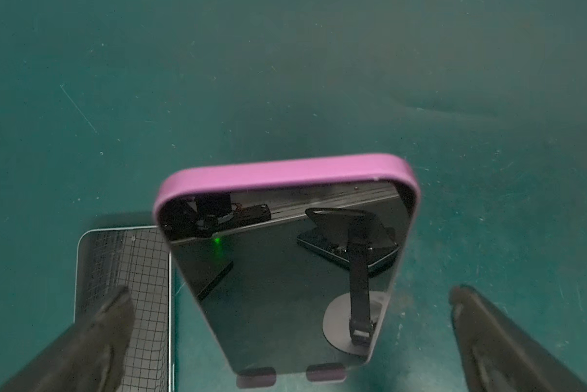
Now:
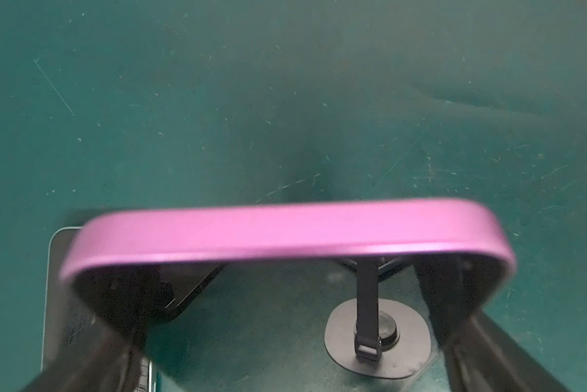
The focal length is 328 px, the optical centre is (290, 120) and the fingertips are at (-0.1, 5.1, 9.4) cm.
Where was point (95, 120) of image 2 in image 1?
[114, 136]
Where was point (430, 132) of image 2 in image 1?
[405, 135]
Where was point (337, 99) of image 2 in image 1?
[325, 109]
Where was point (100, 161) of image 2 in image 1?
[120, 172]
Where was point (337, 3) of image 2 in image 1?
[321, 28]
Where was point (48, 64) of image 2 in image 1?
[72, 89]
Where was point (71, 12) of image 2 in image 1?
[91, 43]
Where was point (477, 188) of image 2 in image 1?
[447, 181]
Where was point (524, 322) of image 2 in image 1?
[492, 294]
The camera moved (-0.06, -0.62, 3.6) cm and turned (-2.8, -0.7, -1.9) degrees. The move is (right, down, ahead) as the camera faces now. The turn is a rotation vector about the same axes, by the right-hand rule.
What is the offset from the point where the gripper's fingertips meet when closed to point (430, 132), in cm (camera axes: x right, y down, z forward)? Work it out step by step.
Match in image 1: (405, 135)
Lens distortion: small
Corrected for the turn = (405, 135) rotated by (2.8, 0.7, 1.9) degrees = (409, 123)
Parallax in x = 409 - 430 = -21 px
Pixels from centre = 409 - 290 = 119 px
Depth = (focal length * move right - pixels from centre * move ahead) / parallax = (328 * (-0.06) - 119 * 3.6) / (-21) = (-19.68 - 428.4) / (-21) = -448.08 / (-21) = 21.3 cm
Right of the camera = (x - centre x) * depth / focal length = (430 - 290) * 21.3 / 328 = 9.1 cm
Down from the camera = (y - centre y) * depth / focal length = (132 - 120) * 21.3 / 328 = 0.8 cm
Offset = (right, down, depth) - fingertips = (9.1, 0.8, 21.3) - (-0.1, 5.1, 9.4) = (9.2, -4.3, 11.9) cm
Would the fingertips close on that exact spot? no
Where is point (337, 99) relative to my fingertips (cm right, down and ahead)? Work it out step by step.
Match in image 1: (325, 109)
Lens distortion: small
Corrected for the turn = (325, 109) rotated by (2.8, 0.7, 1.9) degrees = (330, 94)
Parallax in x = 330 - 337 = -7 px, too small to triangulate
Depth: about 22.6 cm
Right of the camera = (x - centre x) * depth / focal length = (337 - 290) * 22.6 / 328 = 3.2 cm
Down from the camera = (y - centre y) * depth / focal length = (99 - 120) * 22.6 / 328 = -1.4 cm
Offset = (right, down, depth) - fingertips = (3.2, -1.4, 22.6) - (-0.1, 5.1, 9.4) = (3.3, -6.5, 13.2) cm
Would the fingertips close on that exact spot? no
